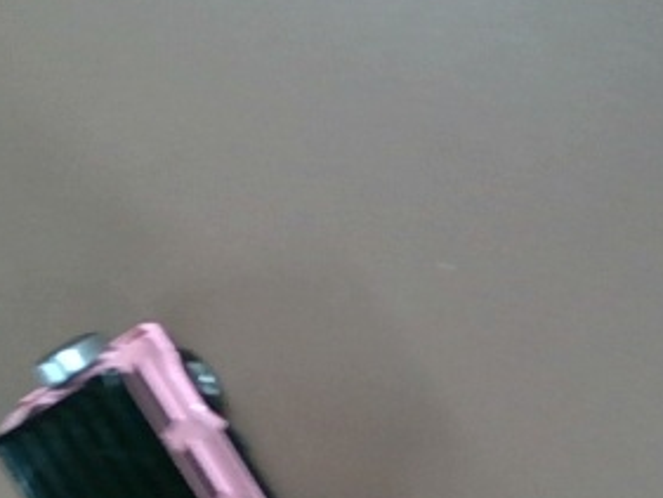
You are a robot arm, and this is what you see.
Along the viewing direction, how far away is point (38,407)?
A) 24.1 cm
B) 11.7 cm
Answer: A) 24.1 cm
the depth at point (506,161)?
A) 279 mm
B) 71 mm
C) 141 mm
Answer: A) 279 mm
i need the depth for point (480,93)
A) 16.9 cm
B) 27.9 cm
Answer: B) 27.9 cm
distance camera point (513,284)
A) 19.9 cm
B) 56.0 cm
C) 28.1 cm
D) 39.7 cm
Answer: C) 28.1 cm
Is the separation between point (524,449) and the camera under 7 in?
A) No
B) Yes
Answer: A) No
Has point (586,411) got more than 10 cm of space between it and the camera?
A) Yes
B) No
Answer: A) Yes
